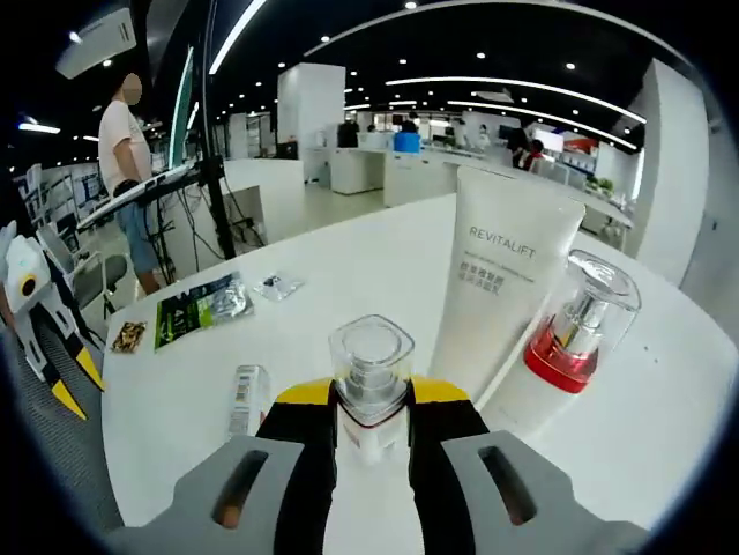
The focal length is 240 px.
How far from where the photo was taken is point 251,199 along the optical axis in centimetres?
178.1

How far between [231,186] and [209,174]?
1.369m

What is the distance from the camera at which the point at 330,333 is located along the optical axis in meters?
0.263

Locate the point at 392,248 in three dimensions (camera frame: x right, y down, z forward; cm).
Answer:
(3.8, -4.4, 45.1)

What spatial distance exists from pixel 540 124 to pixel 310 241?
5.956 meters

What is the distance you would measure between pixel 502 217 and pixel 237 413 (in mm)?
212

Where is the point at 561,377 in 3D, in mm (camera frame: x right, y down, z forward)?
(78, 44, 71)

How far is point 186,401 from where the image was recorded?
162 mm

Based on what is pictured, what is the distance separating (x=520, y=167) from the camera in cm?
289.6

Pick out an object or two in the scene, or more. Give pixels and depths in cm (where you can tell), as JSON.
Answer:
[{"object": "clear-capped bottle", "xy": [372, 376]}, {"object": "tall Revitalift tube", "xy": [502, 283], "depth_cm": 9.8}, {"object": "red-based pump bottle", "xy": [577, 325], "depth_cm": 7.2}]

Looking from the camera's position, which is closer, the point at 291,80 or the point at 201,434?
the point at 201,434

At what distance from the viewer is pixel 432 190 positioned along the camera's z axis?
2.543 metres

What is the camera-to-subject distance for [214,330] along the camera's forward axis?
253 millimetres

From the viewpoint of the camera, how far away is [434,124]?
15.566 ft

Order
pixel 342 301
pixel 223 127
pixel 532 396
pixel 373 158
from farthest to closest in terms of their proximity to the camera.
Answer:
pixel 223 127 → pixel 373 158 → pixel 342 301 → pixel 532 396

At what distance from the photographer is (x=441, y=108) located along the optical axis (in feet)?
14.950

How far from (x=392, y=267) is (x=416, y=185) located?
2.516 m

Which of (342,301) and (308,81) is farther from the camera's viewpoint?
(308,81)
